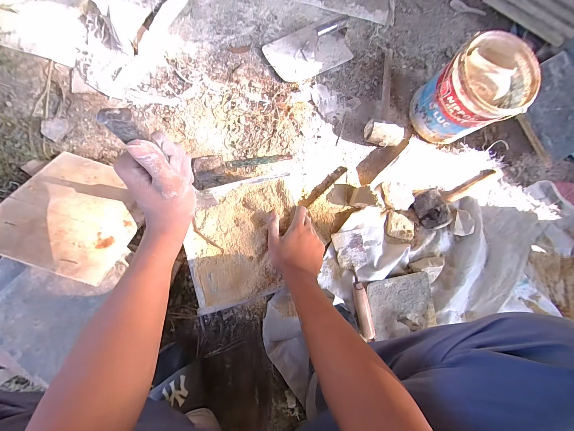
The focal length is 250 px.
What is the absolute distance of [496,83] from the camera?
0.532 metres

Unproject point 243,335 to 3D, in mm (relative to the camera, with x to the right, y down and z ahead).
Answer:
(-103, 286, 601)

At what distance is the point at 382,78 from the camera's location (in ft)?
2.305

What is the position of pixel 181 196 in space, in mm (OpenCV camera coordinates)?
(-106, -19, 254)

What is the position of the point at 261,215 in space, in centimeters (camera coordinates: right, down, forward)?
(-5.1, 0.0, 50.6)

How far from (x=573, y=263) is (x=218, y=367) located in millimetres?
1018

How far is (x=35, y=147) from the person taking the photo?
584mm

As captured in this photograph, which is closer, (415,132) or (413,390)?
(413,390)

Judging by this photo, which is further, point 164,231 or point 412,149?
point 412,149

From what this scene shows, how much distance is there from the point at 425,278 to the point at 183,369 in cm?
60.2

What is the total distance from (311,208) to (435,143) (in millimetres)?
402

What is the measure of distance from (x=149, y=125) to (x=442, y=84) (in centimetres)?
70.5

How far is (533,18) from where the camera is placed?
0.694 metres

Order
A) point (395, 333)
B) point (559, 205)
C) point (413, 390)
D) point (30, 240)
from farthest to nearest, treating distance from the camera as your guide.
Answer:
point (559, 205), point (395, 333), point (30, 240), point (413, 390)

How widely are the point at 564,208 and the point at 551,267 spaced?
0.553ft

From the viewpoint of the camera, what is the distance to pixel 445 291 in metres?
0.653

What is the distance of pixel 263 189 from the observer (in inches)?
20.01

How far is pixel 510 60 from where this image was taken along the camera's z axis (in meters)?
0.562

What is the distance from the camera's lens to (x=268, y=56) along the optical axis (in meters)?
0.672

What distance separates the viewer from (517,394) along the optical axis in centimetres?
24.9

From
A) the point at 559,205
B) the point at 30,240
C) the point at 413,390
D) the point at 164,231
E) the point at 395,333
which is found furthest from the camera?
the point at 559,205

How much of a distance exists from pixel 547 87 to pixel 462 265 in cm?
52.0

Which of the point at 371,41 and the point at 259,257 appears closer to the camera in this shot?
the point at 259,257
